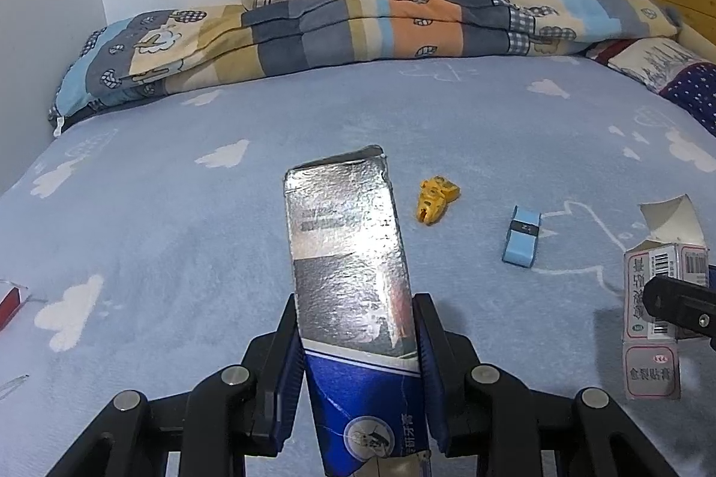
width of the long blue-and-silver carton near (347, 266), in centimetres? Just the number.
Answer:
3.2
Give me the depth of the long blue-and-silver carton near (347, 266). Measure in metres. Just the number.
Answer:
0.102
